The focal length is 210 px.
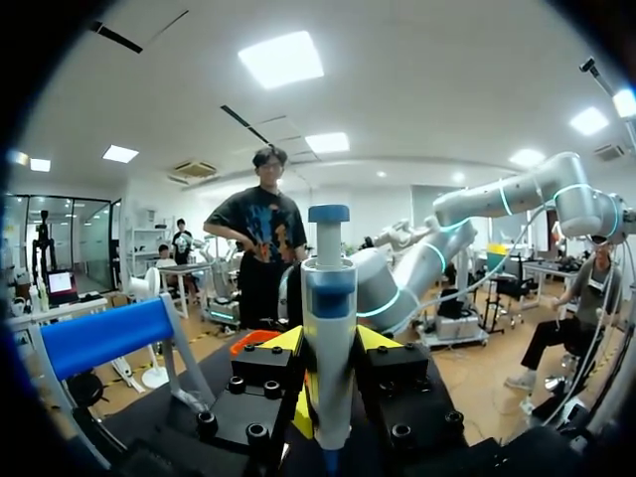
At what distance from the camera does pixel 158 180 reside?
3500 mm

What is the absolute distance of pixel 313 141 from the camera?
2877 mm

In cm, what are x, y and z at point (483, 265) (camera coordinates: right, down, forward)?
(351.5, 38.8, 382.2)

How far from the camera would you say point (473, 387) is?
1.066m

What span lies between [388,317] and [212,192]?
229.39 inches

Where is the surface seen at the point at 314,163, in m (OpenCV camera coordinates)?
(-0.250, -1.608, 3.755)

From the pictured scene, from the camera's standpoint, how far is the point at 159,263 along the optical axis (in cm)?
295.6

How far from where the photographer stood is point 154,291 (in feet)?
3.642

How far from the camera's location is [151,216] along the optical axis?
10.888 feet

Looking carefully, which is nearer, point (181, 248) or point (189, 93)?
point (189, 93)

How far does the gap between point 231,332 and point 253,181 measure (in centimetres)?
333.8

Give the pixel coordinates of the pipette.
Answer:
[328,299]

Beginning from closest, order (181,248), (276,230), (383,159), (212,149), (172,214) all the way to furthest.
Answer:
(276,230)
(181,248)
(212,149)
(383,159)
(172,214)

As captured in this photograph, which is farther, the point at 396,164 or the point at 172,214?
the point at 172,214

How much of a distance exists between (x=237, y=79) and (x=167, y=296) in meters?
2.038

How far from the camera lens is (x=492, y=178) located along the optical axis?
3.567m

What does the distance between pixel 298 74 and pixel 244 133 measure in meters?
1.431

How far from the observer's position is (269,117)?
2.158 metres
